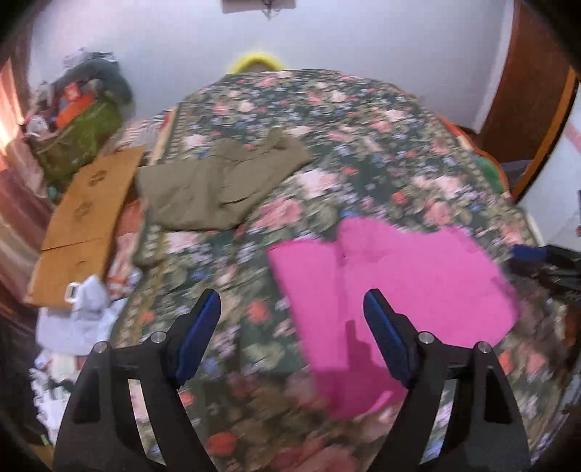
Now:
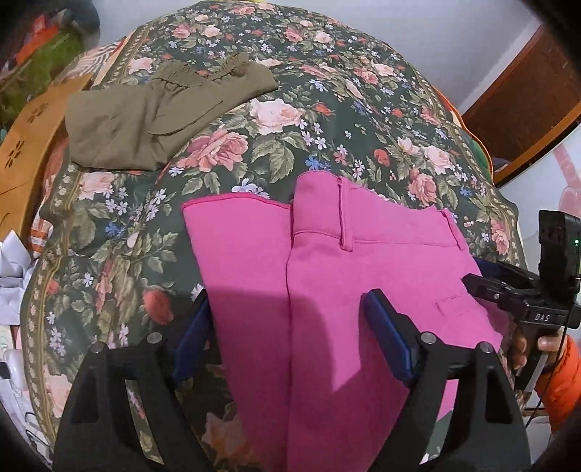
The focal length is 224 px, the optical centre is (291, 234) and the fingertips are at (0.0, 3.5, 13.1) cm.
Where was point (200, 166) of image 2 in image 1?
[273, 225]
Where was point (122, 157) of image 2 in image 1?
[202, 220]
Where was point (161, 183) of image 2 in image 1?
[245, 239]
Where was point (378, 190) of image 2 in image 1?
[399, 224]
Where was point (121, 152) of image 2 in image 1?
[200, 216]
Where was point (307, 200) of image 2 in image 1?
[345, 238]
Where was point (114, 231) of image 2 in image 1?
[201, 276]
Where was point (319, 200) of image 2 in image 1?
[353, 238]
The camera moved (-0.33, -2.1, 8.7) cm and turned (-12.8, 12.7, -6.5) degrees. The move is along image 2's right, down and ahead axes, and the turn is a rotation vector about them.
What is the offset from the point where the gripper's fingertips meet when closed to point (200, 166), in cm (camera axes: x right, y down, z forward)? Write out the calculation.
Same point in image 1: (273, 225)
Lens distortion: too large to triangulate
Depth ≈ 16.0 cm
Right of the camera ≈ -7.1 cm
Down from the camera ≈ -5.4 cm
From the fingertips = (right, down, depth) - fingertips = (-7.1, -5.4, 16.0) - (0.0, 3.5, 13.1) = (-7.1, -8.9, 2.9) cm
If I closed now, would that point be between the fingertips? no
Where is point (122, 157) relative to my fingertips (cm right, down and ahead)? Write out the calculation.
Same point in image 1: (202, 220)
Lens distortion: too large to triangulate
Depth ≈ 20.8 cm
Right of the camera ≈ -21.1 cm
Down from the camera ≈ -9.6 cm
From the fingertips = (right, down, depth) - fingertips = (-21.1, -9.6, 20.8) - (0.0, 3.5, 13.1) = (-21.1, -13.1, 7.7) cm
If I closed now, would that point be between the fingertips? no
